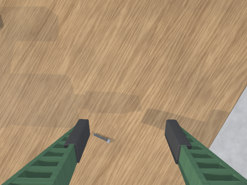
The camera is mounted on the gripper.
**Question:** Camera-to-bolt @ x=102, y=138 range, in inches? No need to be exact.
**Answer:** Approx. 7 inches.

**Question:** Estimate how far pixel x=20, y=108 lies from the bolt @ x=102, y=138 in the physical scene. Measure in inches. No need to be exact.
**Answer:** Approx. 5 inches.

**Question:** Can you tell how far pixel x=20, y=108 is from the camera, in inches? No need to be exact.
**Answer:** Approx. 8 inches.

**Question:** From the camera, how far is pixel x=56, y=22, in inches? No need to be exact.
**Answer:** Approx. 8 inches.

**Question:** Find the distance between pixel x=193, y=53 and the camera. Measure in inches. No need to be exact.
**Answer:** Approx. 7 inches.

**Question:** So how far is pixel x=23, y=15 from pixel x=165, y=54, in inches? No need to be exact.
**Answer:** Approx. 8 inches.

